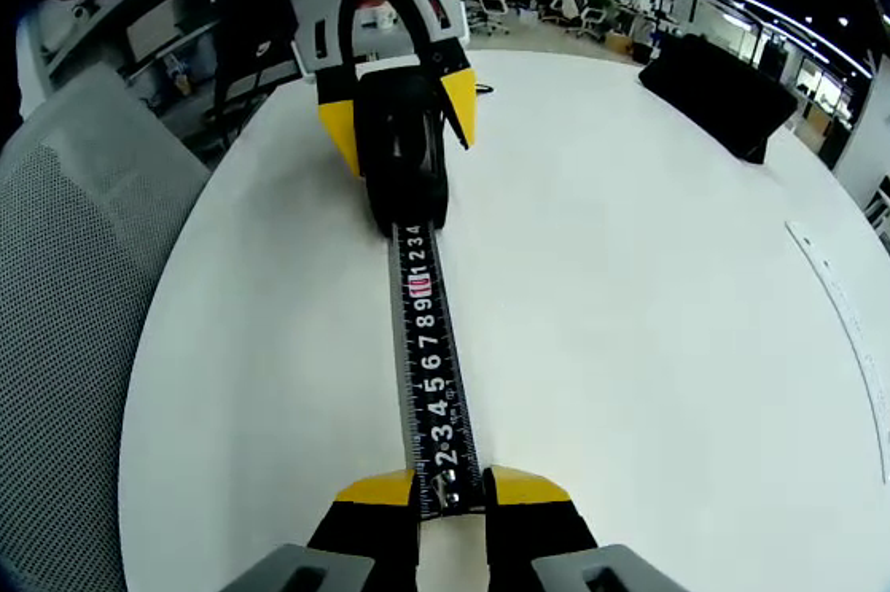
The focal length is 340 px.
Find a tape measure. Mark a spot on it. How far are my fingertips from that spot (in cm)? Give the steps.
Where the fingertips would meet: pixel (452, 467), depth ≈ 12.5 cm
Tape measure: pixel (441, 446), depth ≈ 12.5 cm
Ahead = object depth - fingertip depth = 12.5 - 12.5 = 0.0 cm
Right of the fingertips ≈ -0.4 cm
Down from the fingertips ≈ -1.0 cm
Distance = √(ahead² + right² + down²) = √(0.0² + (-0.4)² + (-1.0)²) = 1.1 cm
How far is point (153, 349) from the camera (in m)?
0.163
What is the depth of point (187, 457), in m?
0.127
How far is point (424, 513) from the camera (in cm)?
10.6
